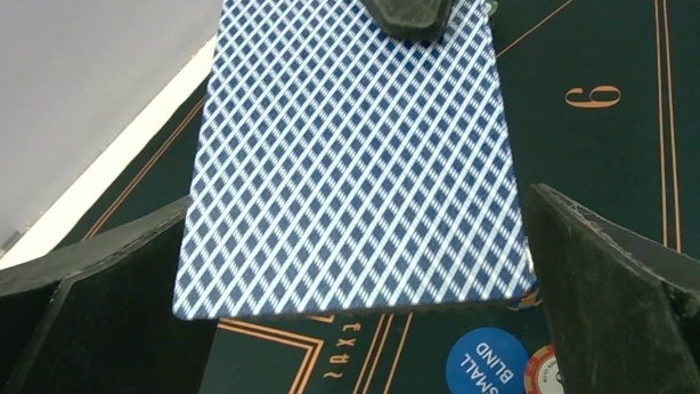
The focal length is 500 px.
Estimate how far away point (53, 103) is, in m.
0.61
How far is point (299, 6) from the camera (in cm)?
11.9
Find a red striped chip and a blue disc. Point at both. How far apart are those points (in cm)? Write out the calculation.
Red striped chip: at (542, 375), depth: about 25.7 cm
Blue disc: at (488, 359), depth: about 28.4 cm
Gap in the image plane: about 2.4 cm
Depth gap = 28.4 - 25.7 = 2.7 cm
Straight-line distance = sqrt(gap in the image plane^2 + depth gap^2) = sqrt(2.4^2 + 2.7^2) = 3.6 cm
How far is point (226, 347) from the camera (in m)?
0.35
